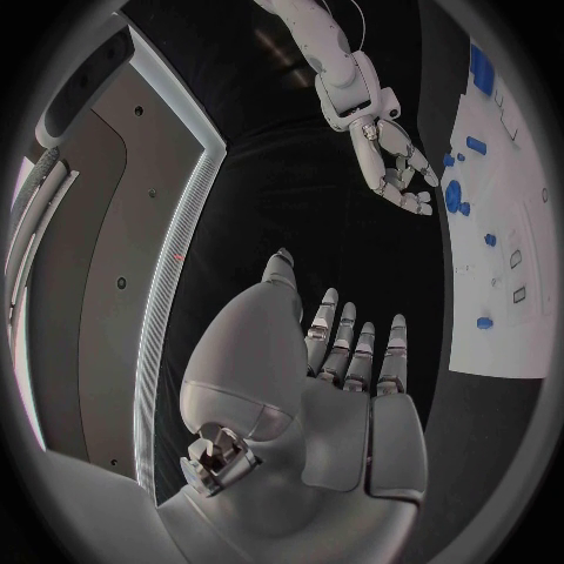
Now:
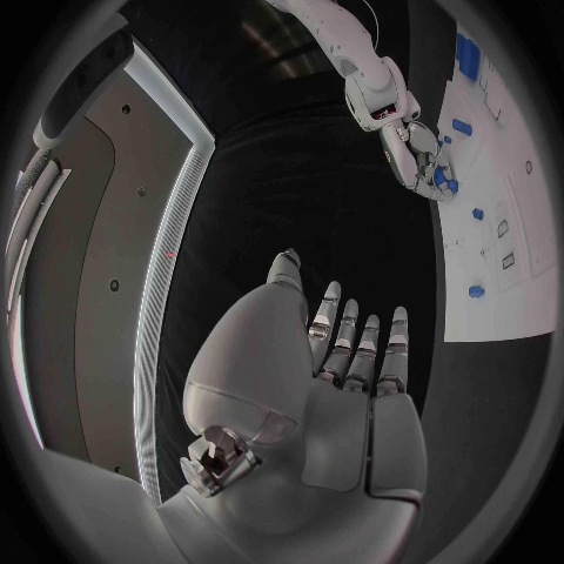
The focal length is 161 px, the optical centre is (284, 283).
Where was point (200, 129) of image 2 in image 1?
[211, 135]
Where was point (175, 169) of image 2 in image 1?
[186, 173]
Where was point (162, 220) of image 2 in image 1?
[172, 222]
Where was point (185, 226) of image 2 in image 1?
[193, 229]
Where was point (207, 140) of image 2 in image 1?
[218, 146]
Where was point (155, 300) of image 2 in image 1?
[161, 301]
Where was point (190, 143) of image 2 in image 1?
[202, 148]
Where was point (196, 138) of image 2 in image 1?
[208, 143]
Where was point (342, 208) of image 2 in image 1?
[350, 221]
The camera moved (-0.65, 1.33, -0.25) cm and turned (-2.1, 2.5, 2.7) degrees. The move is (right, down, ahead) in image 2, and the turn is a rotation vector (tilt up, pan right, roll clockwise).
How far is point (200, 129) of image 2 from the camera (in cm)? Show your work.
Match in image 1: (211, 135)
Lens distortion: too large to triangulate
Estimated depth ≈ 112.5 cm
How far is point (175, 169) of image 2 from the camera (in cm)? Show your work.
Match in image 1: (186, 173)
Lens distortion: too large to triangulate
Estimated depth ≈ 105.7 cm
